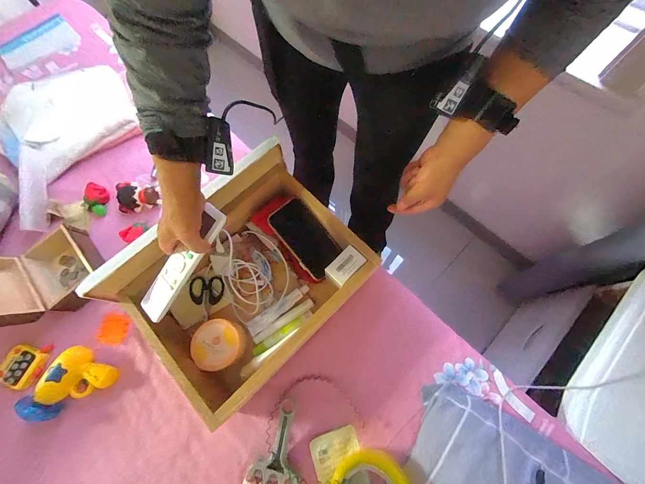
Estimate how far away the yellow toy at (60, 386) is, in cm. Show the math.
Edge pixels: (18, 416), (110, 365)
Real size ≈ 18.7 cm
Apparent size = √((110 - 18)² + (416 - 365)²) = 105 px
Focal length ≈ 270 px
Depth = focal length × real size / apparent size = 270 × 18.7 / 105 = 48.1 cm
